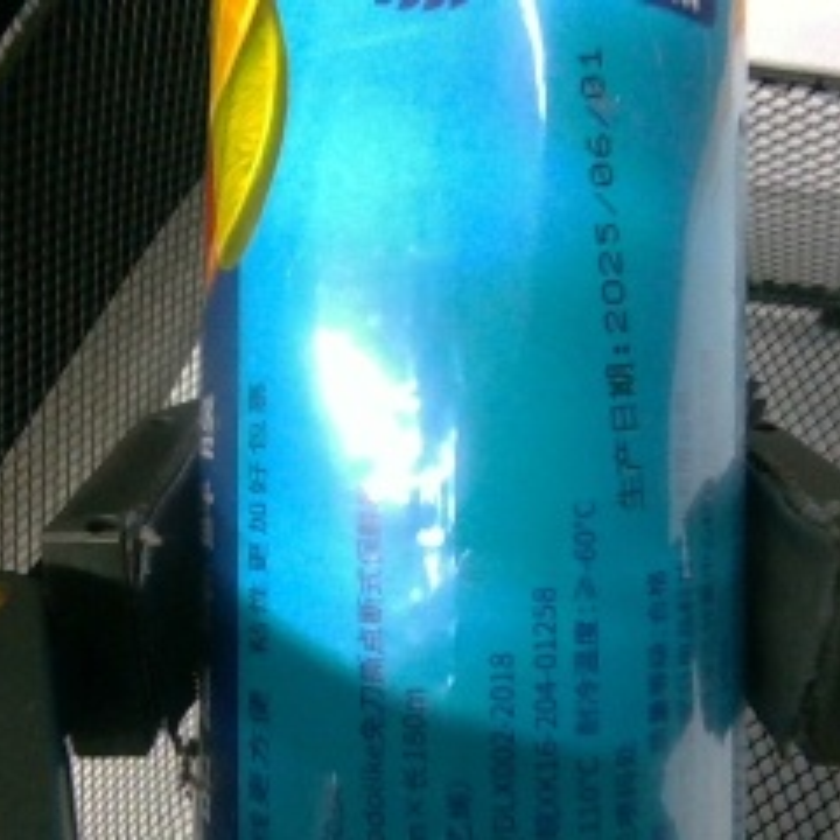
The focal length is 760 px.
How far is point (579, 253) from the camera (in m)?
0.062
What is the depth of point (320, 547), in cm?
6.4
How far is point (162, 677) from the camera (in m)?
0.070
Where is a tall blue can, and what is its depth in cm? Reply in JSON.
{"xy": [474, 351], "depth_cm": 6.2}
